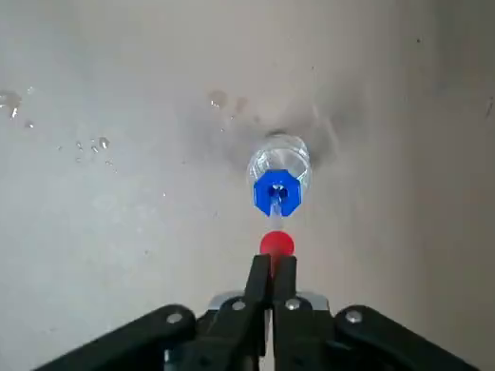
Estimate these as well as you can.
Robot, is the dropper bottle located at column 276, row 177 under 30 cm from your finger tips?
Yes.

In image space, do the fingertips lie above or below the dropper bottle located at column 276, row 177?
Below.

